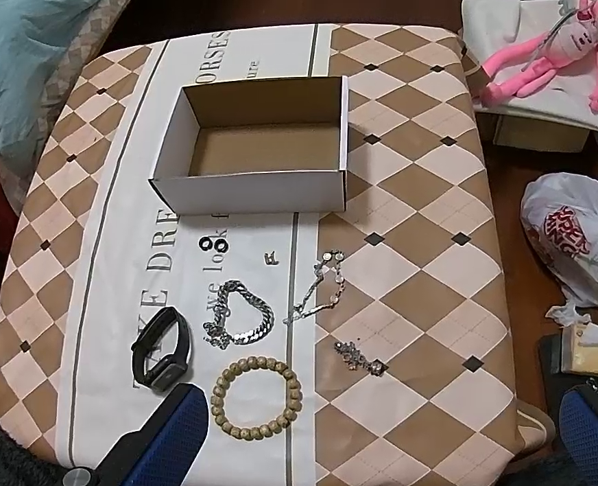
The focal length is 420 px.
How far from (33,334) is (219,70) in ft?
1.308

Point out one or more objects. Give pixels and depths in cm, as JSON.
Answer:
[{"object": "knotted white plastic bag", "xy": [582, 240], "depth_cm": 63.5}, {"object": "pink plush toy", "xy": [565, 48], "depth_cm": 73.3}]

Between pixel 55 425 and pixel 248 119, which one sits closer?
pixel 55 425

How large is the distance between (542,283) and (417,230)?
1.853ft

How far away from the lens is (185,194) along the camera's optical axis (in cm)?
40.0

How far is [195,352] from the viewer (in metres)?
0.375

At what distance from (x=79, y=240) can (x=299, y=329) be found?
28.0cm

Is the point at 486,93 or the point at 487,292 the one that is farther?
the point at 486,93

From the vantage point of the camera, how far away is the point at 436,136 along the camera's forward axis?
443 mm

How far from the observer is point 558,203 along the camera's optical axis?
2.400ft

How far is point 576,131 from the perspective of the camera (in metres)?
0.779

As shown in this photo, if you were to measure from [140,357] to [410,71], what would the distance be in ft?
1.468

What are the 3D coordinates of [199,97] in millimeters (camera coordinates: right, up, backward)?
(-114, 158, -440)

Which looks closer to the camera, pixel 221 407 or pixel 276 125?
pixel 221 407

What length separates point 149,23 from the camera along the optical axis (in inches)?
53.24

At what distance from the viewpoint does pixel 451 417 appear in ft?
1.049

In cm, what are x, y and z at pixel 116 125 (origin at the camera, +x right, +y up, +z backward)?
(-24.8, 15.5, -51.4)

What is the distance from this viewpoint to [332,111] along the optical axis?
1.471ft
